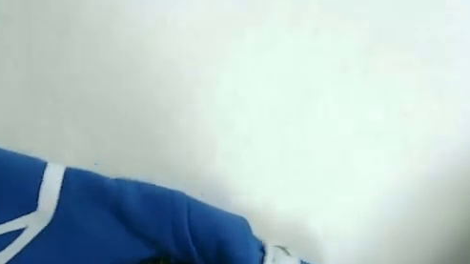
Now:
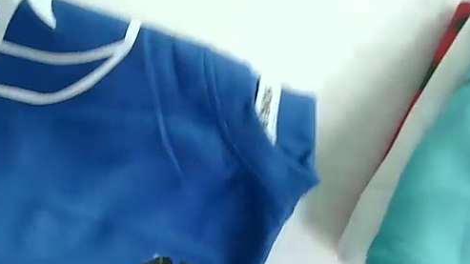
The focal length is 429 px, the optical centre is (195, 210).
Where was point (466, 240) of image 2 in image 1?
out of view
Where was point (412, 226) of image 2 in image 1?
out of view
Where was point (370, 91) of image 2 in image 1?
[439, 259]
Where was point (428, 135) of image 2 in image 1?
out of view
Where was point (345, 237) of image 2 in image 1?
out of view
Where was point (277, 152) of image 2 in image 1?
out of view
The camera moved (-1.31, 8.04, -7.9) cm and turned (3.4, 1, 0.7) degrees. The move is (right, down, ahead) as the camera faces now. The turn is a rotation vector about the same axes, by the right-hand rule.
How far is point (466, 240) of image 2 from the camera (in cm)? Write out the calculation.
Match in image 1: out of view, so can't triangulate
Estimated depth ≈ 13.6 cm
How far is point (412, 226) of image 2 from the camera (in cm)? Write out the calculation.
Match in image 1: out of view, so can't triangulate
Estimated depth ≈ 14.0 cm
